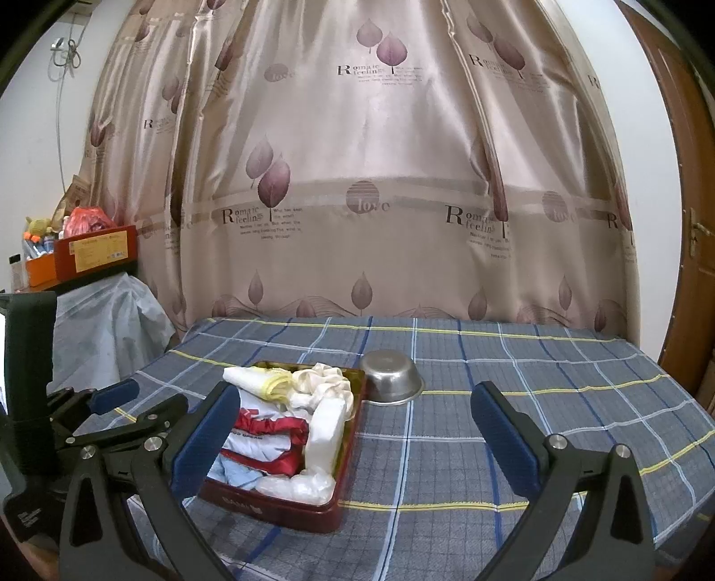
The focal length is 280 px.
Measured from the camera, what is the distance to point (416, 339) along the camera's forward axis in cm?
59.0

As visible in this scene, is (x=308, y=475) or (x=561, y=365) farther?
(x=561, y=365)

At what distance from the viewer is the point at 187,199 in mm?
590

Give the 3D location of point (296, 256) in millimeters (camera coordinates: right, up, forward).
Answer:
(-149, 118, 677)

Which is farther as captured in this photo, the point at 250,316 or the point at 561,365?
the point at 250,316

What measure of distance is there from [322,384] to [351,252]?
39.3 cm

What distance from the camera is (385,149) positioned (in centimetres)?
58.3

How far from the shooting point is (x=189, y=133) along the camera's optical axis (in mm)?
583

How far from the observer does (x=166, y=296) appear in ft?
2.641

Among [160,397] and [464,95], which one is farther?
[464,95]

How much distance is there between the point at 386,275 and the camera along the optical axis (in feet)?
2.134

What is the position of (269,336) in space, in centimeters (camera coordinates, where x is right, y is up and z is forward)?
(-20.2, -7.7, 61.7)

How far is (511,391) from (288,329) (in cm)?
50.8

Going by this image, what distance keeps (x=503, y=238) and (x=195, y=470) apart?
61.1cm

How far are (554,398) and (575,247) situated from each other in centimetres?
41.8

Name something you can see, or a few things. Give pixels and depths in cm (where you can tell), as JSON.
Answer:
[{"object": "wooden door", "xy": [688, 223]}, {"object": "small steel bowl", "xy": [391, 378], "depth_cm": 40.1}, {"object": "dark red tin tray", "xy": [277, 507], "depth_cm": 18.0}, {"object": "cream scrunchie", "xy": [320, 386], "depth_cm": 32.2}, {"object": "leaf-print curtain", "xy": [357, 178], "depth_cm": 60.0}]

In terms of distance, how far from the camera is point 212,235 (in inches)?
26.96

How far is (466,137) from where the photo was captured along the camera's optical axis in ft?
1.718
